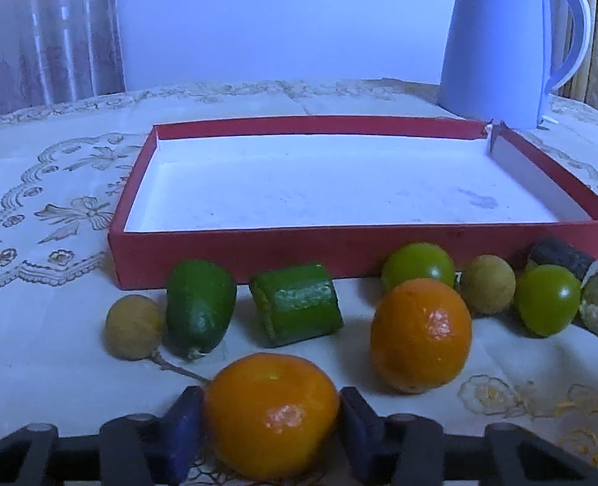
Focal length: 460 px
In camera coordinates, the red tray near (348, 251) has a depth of 9 inches.
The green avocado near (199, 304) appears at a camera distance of 7 inches.
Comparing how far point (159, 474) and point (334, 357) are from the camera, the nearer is point (159, 474).
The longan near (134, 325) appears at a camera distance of 7 inches.
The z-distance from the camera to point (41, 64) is 40 inches.
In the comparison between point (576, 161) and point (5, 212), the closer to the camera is point (5, 212).
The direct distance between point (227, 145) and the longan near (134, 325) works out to 9 inches.
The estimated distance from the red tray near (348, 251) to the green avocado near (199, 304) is 3 inches.
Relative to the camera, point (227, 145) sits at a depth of 15 inches.
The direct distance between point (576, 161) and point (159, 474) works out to 21 inches.
